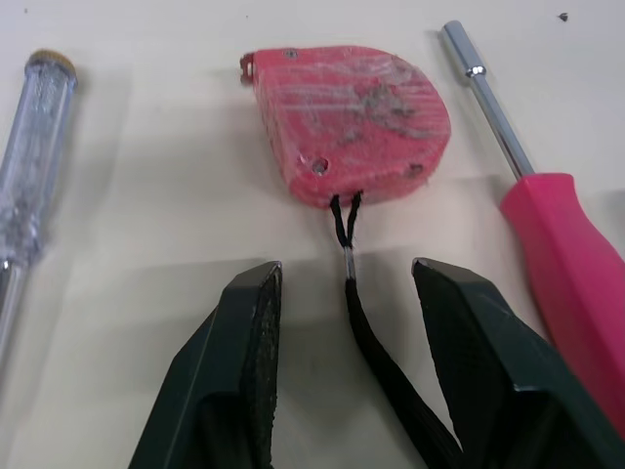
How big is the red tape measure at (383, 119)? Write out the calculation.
Physical size ≈ 5.8 cm
Edge pixels: (266, 131), (447, 113)
Apparent size = √((447 − 266)² + (131 − 113)²) = 182 px
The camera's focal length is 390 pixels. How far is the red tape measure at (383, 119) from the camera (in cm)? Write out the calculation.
Depth = focal length × physical size / apparent size = 390 × 5.8 / 182 = 12.4 cm
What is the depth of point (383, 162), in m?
0.110
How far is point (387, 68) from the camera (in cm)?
12.9
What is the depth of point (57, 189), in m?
0.110
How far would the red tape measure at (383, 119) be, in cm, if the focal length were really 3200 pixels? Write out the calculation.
Depth = focal length × physical size / apparent size = 3200 × 5.8 / 182 = 102.0 cm
